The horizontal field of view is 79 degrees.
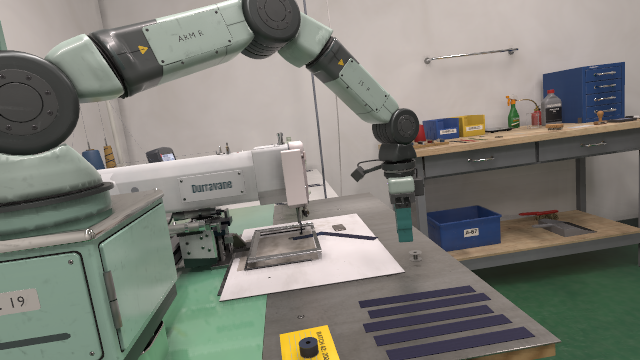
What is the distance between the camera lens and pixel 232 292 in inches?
30.52

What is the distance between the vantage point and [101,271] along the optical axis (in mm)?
422

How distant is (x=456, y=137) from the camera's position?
2.427 meters

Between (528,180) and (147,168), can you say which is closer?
(147,168)

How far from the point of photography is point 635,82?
2812 millimetres

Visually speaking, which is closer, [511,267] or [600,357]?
[600,357]

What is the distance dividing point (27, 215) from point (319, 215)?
3.141 ft

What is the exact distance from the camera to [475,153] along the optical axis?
2.130 meters

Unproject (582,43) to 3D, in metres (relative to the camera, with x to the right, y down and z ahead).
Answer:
(1.845, -0.960, 2.731)

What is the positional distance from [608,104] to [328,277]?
2.477 metres

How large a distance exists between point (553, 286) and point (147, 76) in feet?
8.142

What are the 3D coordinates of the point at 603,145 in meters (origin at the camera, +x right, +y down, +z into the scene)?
(1.604, -0.195, 2.199)

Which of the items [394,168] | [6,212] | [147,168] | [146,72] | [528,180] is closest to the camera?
[6,212]

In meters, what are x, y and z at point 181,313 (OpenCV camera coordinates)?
(-0.257, 0.247, 0.720)

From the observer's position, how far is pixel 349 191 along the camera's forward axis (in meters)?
2.718

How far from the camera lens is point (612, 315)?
1.912 m

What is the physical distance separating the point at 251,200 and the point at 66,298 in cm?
58.9

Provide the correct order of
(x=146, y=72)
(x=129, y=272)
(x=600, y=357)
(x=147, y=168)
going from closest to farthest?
(x=129, y=272), (x=146, y=72), (x=147, y=168), (x=600, y=357)

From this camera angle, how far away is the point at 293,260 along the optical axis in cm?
91.1

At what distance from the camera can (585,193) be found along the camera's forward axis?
2781mm

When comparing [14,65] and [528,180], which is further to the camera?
[528,180]

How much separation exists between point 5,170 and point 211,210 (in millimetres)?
645

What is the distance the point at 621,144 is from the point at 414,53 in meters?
1.325
